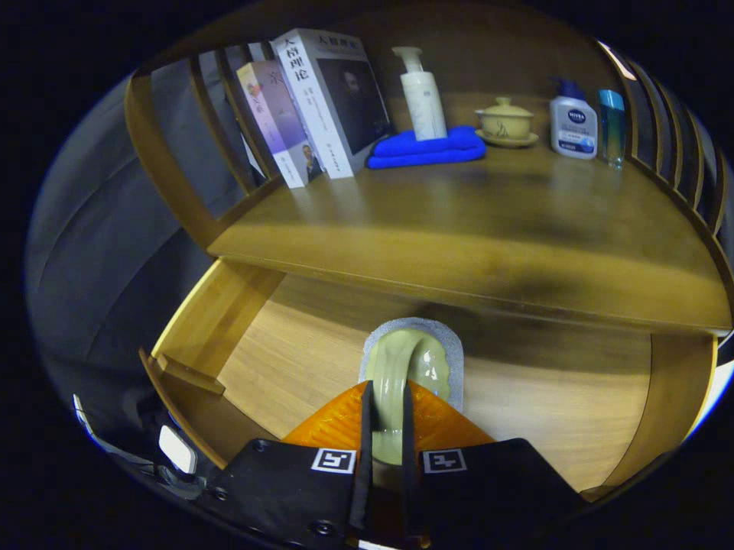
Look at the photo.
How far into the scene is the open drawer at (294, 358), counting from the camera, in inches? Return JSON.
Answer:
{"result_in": 10.5}
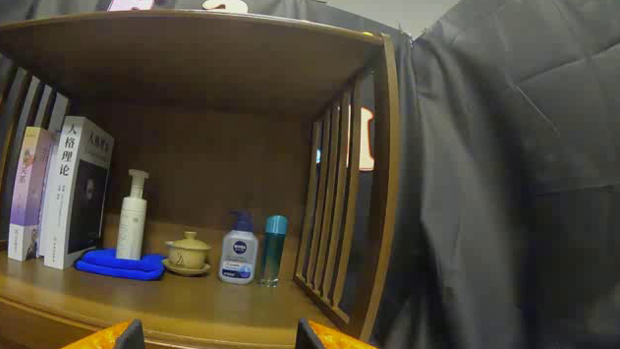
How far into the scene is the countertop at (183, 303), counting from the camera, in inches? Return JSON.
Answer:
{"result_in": 13.8}
